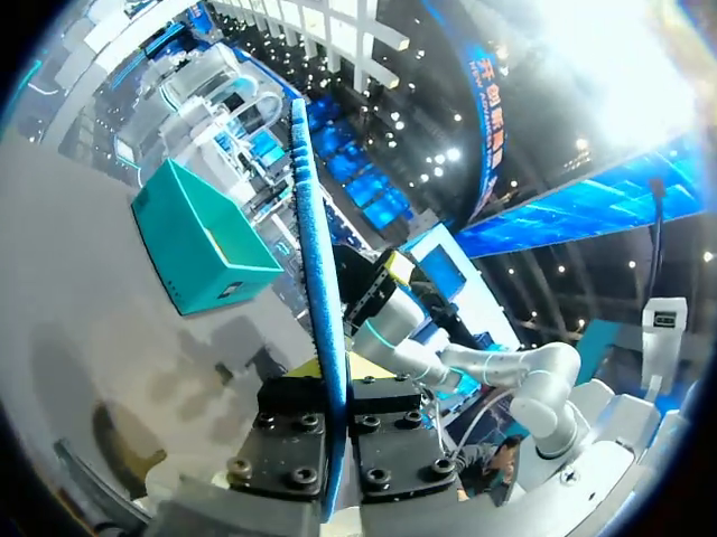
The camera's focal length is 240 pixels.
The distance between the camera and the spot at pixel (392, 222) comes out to 652 centimeters.
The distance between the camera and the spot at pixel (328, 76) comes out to 537 centimeters.
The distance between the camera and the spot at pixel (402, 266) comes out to 23 centimeters.
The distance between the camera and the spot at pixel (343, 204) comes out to 659 centimeters.
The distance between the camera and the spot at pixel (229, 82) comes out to 385 centimeters.
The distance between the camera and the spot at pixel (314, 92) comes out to 614 centimeters.
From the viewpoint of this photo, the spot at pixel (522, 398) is 33 centimeters away.
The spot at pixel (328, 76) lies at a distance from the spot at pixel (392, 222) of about 494 centimeters.
